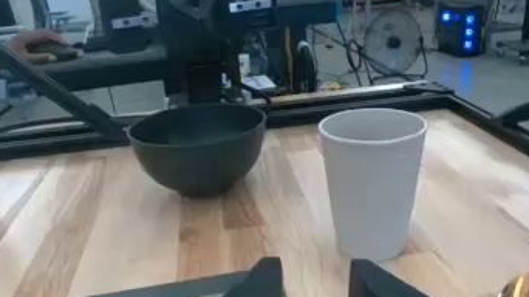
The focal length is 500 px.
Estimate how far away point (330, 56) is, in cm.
419.5
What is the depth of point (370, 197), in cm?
38.1
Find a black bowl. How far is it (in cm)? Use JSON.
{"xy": [214, 161], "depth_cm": 50.4}
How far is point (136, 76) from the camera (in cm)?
110.4
